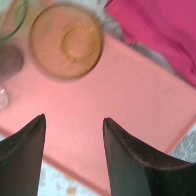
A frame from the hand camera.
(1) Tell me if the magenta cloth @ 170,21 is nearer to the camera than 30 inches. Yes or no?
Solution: yes
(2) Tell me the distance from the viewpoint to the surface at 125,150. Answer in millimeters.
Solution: about 87 millimeters
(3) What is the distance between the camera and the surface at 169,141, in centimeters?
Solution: about 39.9 centimeters
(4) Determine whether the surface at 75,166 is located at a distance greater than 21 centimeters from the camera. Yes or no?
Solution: yes
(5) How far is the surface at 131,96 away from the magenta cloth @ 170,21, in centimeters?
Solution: about 13.5 centimeters
